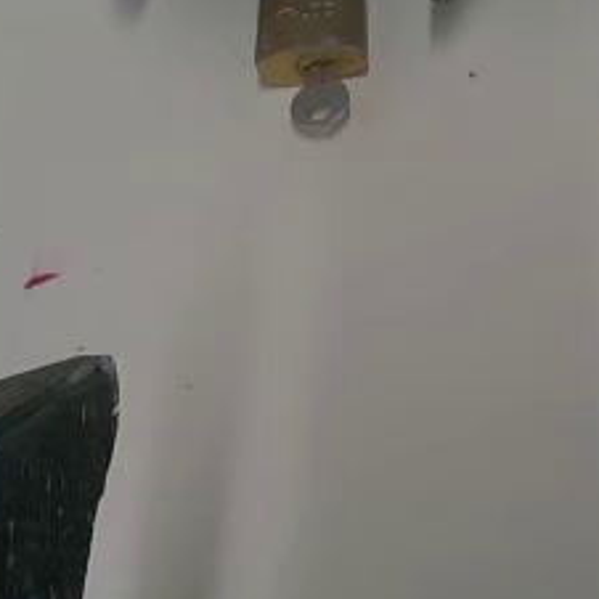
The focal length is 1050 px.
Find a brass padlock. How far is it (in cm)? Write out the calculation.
Position in the image: (311, 35)
Endpoints: (261, 11), (364, 11)
Apparent size = 364 - 261 = 103 px
Physical size ≈ 2.3 cm
Distance = focal length · physical size / apparent size = 1050 · 2.3 / 103 = 23.4 cm
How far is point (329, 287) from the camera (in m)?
0.203
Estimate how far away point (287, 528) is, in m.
0.179
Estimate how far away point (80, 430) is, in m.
0.094
